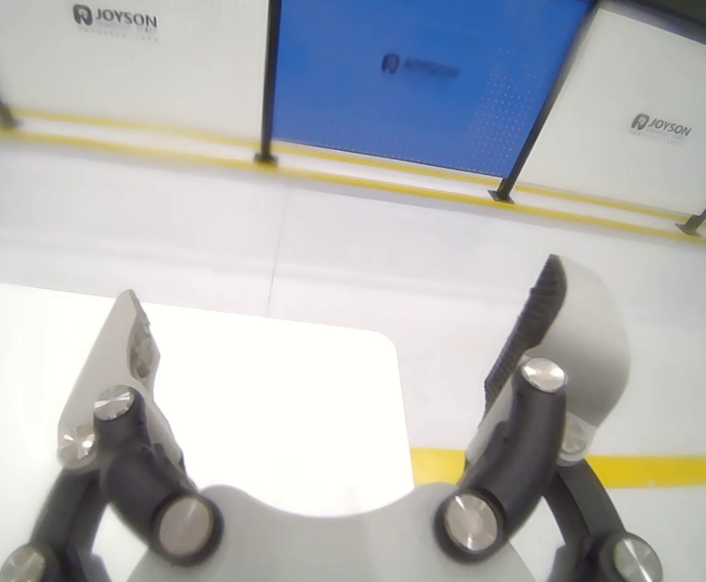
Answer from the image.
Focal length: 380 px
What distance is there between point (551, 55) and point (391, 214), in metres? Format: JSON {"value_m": 1.14}
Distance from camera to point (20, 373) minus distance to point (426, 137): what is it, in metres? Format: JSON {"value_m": -1.68}
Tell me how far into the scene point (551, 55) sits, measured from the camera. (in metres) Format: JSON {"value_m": 1.79}
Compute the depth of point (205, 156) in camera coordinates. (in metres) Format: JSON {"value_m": 1.92}
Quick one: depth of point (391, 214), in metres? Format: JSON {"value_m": 1.90}
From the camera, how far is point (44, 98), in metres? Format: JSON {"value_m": 1.75}
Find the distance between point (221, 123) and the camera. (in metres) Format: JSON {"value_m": 1.92}
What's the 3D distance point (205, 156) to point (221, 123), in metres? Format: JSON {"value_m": 0.20}
